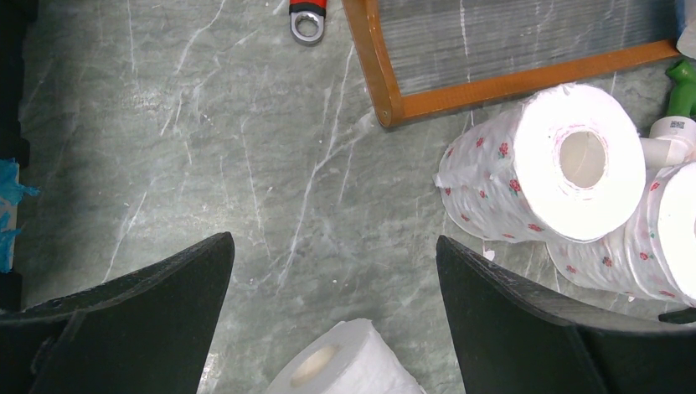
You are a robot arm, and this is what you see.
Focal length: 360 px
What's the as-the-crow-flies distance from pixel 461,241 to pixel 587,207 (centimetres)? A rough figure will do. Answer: I get 12 centimetres.
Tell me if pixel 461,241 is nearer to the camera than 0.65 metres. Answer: yes
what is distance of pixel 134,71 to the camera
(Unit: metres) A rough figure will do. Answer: It's about 0.30 metres away.
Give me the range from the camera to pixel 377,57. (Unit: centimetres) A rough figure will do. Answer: 31 centimetres.
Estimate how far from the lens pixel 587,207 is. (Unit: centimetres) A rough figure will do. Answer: Depth: 25 centimetres.
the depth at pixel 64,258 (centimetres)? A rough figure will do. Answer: Around 28 centimetres.
